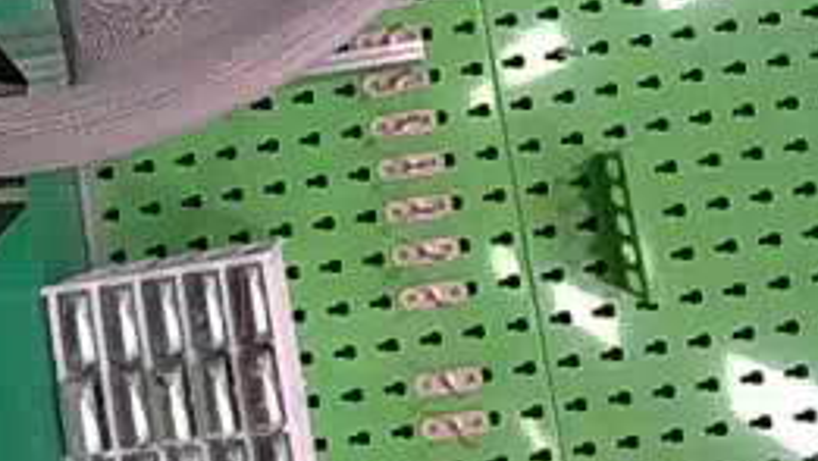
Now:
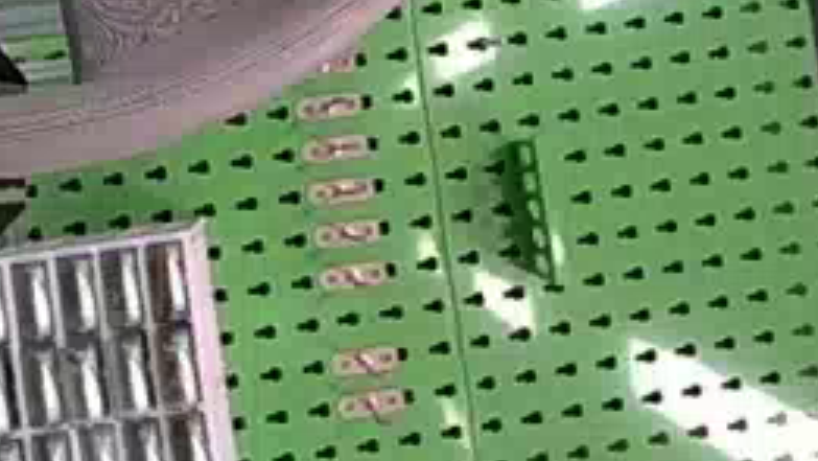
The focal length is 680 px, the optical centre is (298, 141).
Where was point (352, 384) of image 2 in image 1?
[435, 405]
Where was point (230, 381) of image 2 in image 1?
[311, 401]
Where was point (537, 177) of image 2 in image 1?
[625, 190]
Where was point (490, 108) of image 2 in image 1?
[571, 120]
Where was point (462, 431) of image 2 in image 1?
[552, 455]
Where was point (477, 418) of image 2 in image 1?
[568, 442]
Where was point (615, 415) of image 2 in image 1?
[720, 441]
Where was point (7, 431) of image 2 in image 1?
[99, 451]
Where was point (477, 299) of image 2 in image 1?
[564, 318]
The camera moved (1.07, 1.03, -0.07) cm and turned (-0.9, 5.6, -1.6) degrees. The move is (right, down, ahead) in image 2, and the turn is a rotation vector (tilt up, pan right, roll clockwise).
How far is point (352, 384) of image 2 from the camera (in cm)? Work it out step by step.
Same point in image 1: (435, 405)
Lens distortion: small
With the camera's turn undone = (435, 405) rotated by (0.9, -5.6, 1.6) degrees = (359, 392)
Parallax in y = 392 − 384 = 8 px, too small to triangulate
Depth ≈ 78.0 cm
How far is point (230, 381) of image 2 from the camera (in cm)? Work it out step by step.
Same point in image 1: (311, 401)
Lens distortion: small
With the camera's turn undone = (311, 401) rotated by (0.9, -5.6, 1.6) degrees = (237, 389)
Parallax in y = 389 − 381 = 8 px, too small to triangulate
Depth ≈ 78.4 cm
